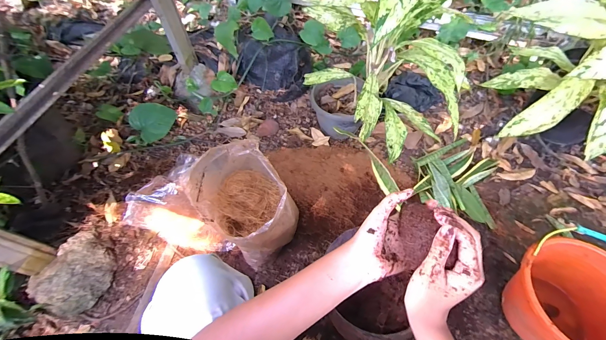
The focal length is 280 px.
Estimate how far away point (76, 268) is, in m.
0.745
